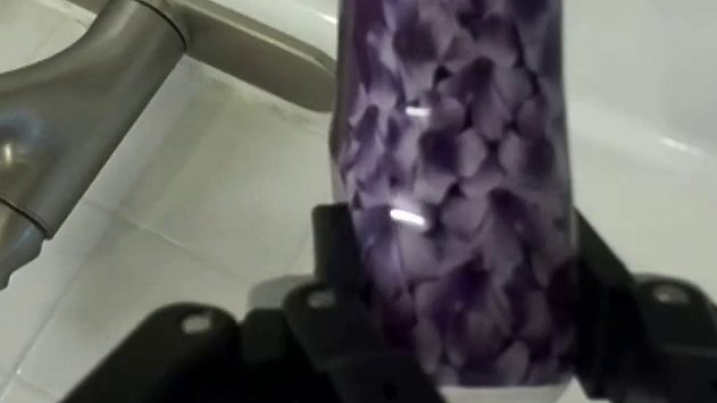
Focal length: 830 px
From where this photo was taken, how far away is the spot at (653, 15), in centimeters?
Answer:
about 42.3 centimeters
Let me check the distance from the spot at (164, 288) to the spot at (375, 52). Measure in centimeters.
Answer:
about 37.8 centimeters
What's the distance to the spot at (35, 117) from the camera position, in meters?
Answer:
about 0.421 meters
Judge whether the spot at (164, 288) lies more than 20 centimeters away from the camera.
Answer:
yes
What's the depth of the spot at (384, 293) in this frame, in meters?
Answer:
about 0.139 meters
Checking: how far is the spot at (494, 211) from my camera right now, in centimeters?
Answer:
about 13.5 centimeters
